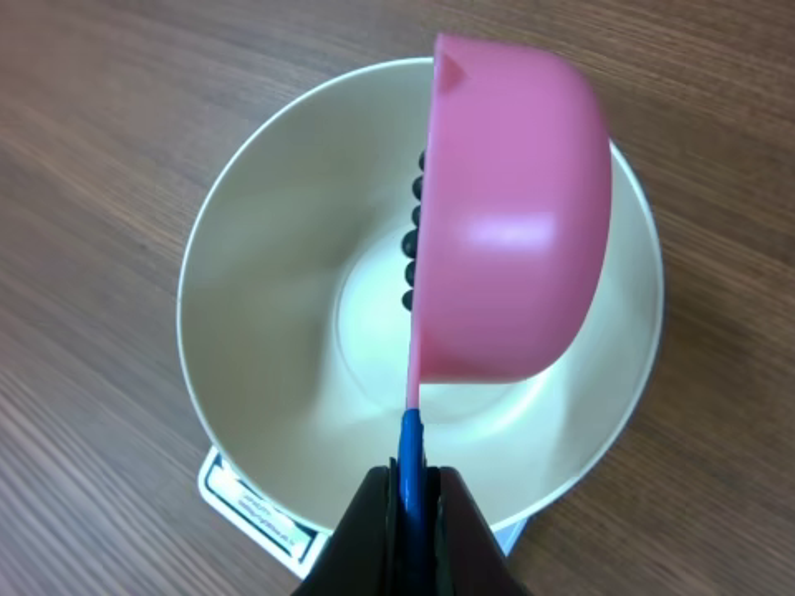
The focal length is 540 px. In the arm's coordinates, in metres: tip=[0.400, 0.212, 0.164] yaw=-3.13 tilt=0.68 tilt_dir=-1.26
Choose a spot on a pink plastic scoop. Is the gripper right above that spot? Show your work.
Pink plastic scoop: at (512, 232)
Going straight down, the gripper lands at: (488, 450)
Error right in the image ≈ 0.019 m
Error up in the image ≈ 0.045 m
Image right, in the arm's axes = (cos(yaw), sin(yaw)) = (cos(-3.13), sin(-3.13)) = (-1.000, -0.012)
Image up, in the arm's axes = (-sin(yaw), cos(yaw)) = (0.012, -1.000)
Move = error right · image right + error up · image up = 0.019 · (-1.000, -0.012) + 0.045 · (0.012, -1.000) = (-0.018, -0.045) m
Target = tip + move = (0.400, 0.212) + (-0.018, -0.045) = (0.382, 0.167) m
Length of the move = √((-0.018)² + (-0.045)²) = 0.048 m
Lined up (within 0.02 m)? 0.048 ≥ 0.02, so no
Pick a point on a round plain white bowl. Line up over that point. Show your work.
Round plain white bowl: at (255, 280)
Going straight down, the gripper lands at: (488, 450)
Error right in the image ≈ -0.096 m
Error up in the image ≈ 0.070 m
Image right, in the arm's axes = (cos(yaw), sin(yaw)) = (cos(-3.13), sin(-3.13)) = (-1.000, -0.012)
Image up, in the arm's axes = (-sin(yaw), cos(yaw)) = (0.012, -1.000)
Move = error right · image right + error up · image up = -0.096 · (-1.000, -0.012) + 0.070 · (0.012, -1.000) = (0.097, -0.069) m
Target = tip + move = (0.400, 0.212) + (0.097, -0.069) = (0.497, 0.143) m
Length of the move = √(0.097² + (-0.069)²) = 0.119 m
Lined up already (within 0.02 m)? 0.119 ≥ 0.02, so no
